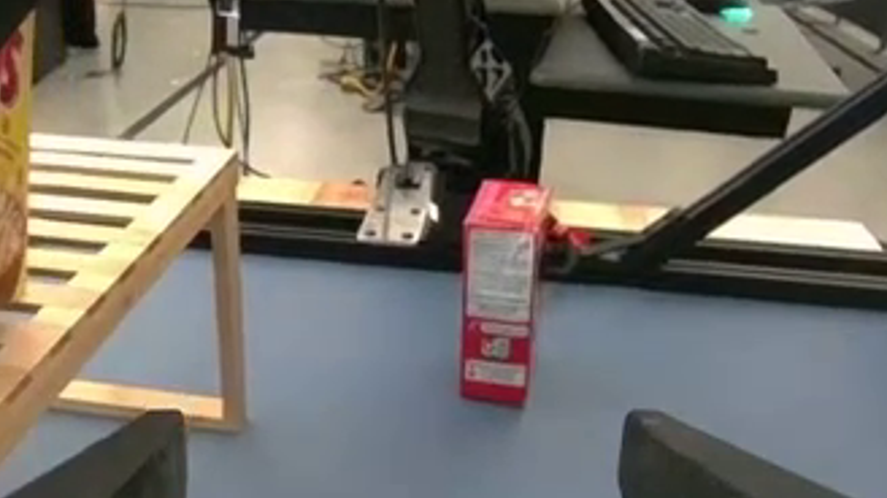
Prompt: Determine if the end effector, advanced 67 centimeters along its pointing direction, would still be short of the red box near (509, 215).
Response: no

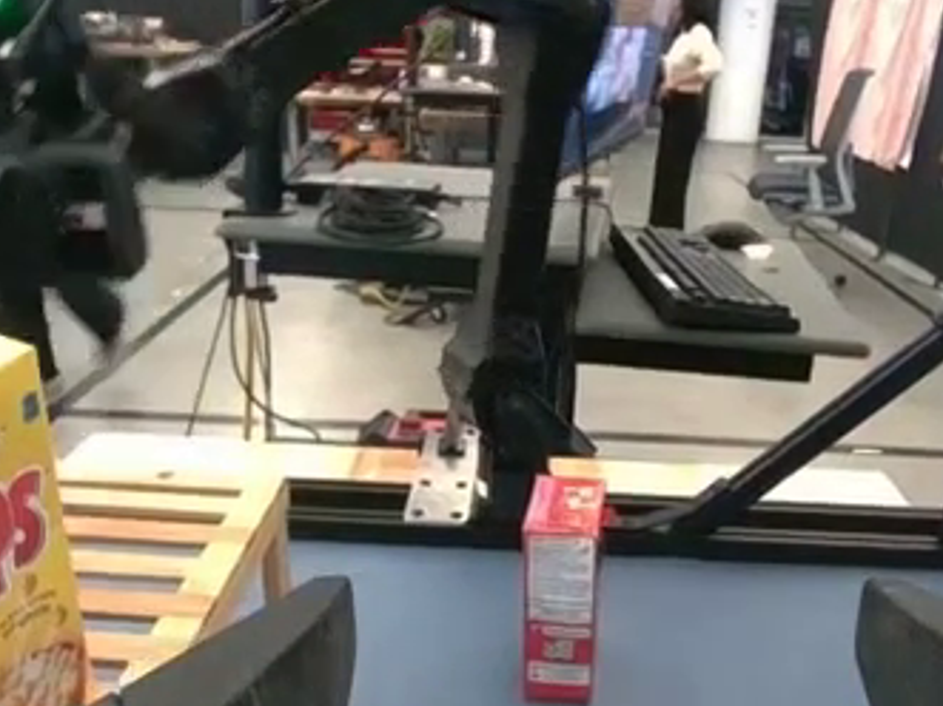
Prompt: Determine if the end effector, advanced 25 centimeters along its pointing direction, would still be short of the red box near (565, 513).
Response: yes

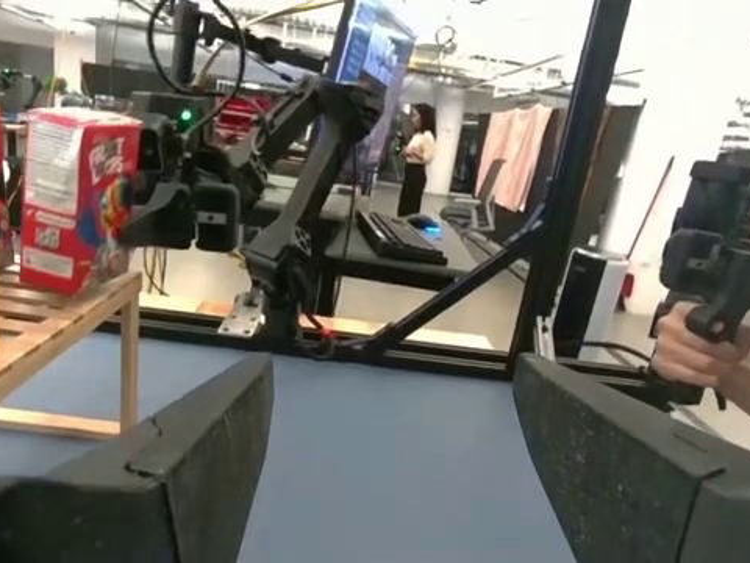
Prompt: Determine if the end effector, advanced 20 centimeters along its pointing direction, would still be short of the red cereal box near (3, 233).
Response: yes

